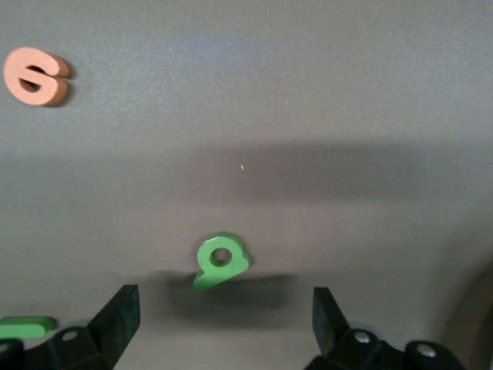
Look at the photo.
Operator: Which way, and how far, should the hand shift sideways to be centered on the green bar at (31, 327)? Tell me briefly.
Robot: Roughly 0.111 metres left for the green bar at (31, 327).
